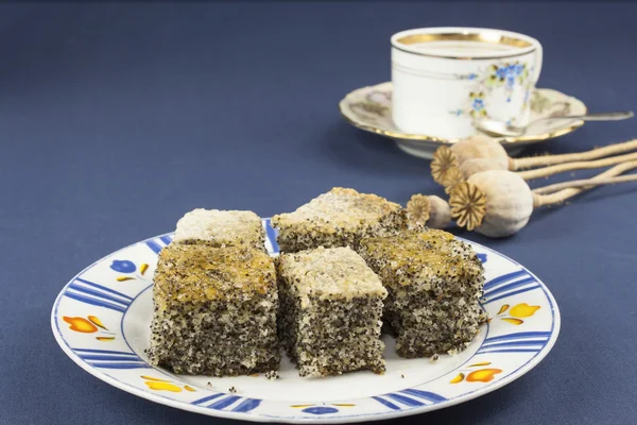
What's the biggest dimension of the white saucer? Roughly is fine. 147 mm.
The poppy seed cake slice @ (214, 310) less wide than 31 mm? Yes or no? No.
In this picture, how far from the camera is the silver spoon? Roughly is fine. 782 mm.
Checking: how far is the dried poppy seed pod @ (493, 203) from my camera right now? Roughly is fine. 681 mm.
